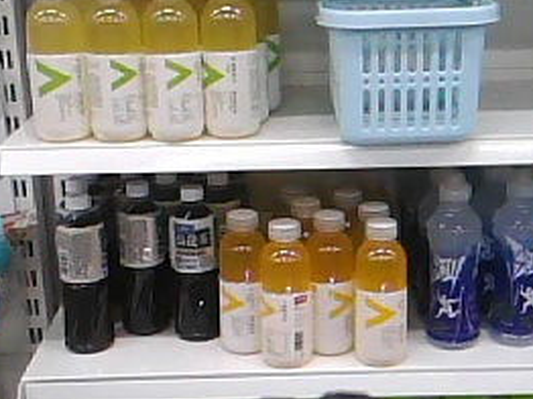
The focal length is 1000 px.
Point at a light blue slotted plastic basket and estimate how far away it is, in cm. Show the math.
Pixel: (407, 72)
Opposite edges: (327, 49), (486, 43)
Size in pixels = √((486 − 327)² + (49 − 43)²) = 159 px
Physical size ≈ 17.2 cm
Depth = focal length × physical size / size in pixels = 1000 × 17.2 / 159 = 108.2 cm
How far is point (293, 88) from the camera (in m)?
1.444
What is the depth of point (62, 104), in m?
1.143
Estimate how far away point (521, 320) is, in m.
1.301
